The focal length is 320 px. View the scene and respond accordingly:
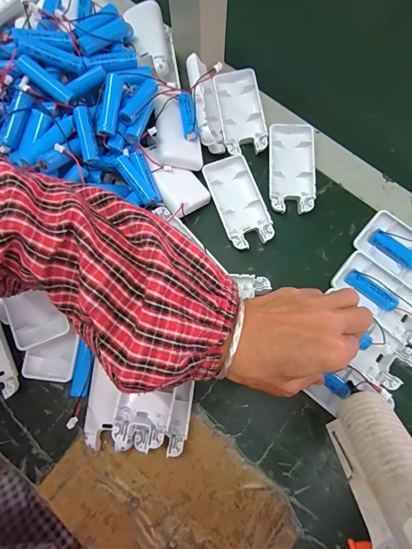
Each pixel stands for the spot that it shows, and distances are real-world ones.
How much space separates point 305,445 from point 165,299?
20.0 centimetres

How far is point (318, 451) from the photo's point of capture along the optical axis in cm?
28.0

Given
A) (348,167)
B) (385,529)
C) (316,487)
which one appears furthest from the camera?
(348,167)

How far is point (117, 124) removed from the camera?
29.1 centimetres

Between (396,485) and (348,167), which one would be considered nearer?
(396,485)

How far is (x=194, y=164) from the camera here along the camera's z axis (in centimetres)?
31.9

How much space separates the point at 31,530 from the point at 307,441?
0.935 feet

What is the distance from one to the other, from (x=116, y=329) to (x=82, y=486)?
17.7 cm

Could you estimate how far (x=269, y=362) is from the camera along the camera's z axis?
209 mm

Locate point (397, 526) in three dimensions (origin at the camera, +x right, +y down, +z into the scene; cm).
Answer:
(10.2, 13.5, 17.3)

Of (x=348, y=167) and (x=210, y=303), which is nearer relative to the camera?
(x=210, y=303)

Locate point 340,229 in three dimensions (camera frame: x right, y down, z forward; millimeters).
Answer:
(134, -45, 322)

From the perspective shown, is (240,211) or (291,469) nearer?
(291,469)

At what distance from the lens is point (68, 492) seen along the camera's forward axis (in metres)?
0.272

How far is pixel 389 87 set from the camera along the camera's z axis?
0.753m

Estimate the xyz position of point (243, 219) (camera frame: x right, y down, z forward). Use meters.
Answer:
(0.037, -0.055, 0.323)

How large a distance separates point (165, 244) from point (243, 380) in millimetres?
103

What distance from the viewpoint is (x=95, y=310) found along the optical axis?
180 mm

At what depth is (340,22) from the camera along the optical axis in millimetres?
639

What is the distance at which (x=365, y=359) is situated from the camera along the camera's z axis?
0.297 metres

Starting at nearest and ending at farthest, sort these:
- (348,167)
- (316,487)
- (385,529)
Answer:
(385,529) < (316,487) < (348,167)

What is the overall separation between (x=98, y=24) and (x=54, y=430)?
36.6 centimetres

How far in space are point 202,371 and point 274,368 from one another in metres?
0.047
